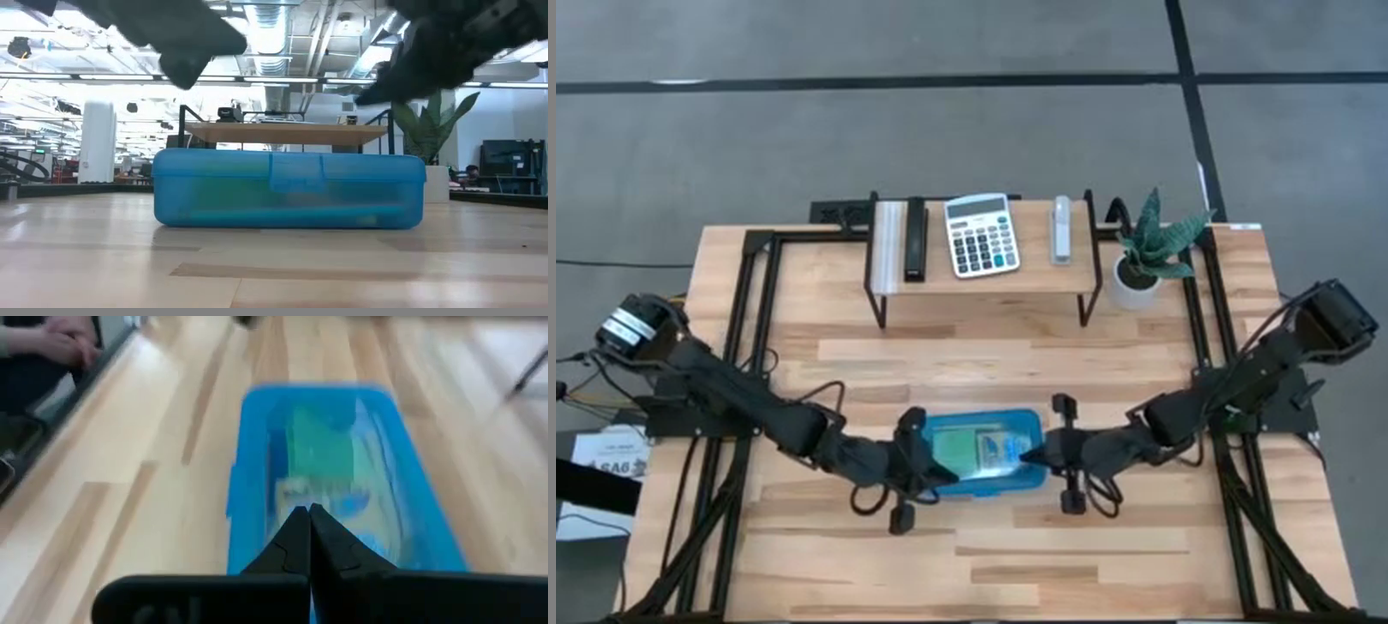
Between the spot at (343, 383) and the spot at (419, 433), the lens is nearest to the spot at (419, 433).
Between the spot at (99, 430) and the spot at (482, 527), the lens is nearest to the spot at (482, 527).
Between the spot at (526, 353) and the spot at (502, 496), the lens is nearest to the spot at (502, 496).
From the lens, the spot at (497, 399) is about 33.9 cm away.
